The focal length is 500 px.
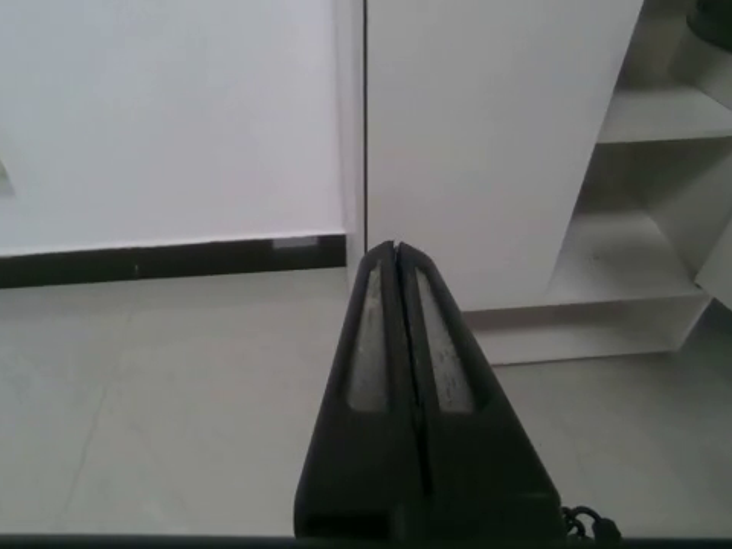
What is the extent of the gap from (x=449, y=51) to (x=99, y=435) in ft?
2.30

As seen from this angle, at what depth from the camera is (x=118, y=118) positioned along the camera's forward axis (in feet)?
2.52

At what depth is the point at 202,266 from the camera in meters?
0.94

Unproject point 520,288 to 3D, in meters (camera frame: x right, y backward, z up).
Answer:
(0.219, -0.716, -0.021)

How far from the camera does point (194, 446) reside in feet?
2.34

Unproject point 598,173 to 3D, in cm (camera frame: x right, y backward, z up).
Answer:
(43.1, -93.5, 18.9)

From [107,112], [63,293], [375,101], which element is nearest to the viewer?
[375,101]

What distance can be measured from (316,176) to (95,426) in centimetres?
53.3

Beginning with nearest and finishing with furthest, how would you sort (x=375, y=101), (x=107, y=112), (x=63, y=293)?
(x=375, y=101), (x=107, y=112), (x=63, y=293)

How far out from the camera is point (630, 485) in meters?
0.71

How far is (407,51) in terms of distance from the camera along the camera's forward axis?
483mm

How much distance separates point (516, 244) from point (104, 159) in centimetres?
66.4

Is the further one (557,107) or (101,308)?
(101,308)

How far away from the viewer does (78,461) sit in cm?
68.8

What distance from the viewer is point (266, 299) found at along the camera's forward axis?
921 millimetres

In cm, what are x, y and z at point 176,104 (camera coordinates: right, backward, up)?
(-30.0, -76.8, 26.6)

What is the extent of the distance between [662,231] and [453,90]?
542mm

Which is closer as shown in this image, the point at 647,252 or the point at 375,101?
the point at 375,101

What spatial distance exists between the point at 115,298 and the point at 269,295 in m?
0.29

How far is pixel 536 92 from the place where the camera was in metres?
0.53

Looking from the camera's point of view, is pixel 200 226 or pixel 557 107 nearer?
pixel 557 107

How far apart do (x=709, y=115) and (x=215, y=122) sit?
729mm

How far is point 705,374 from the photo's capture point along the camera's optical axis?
855 mm
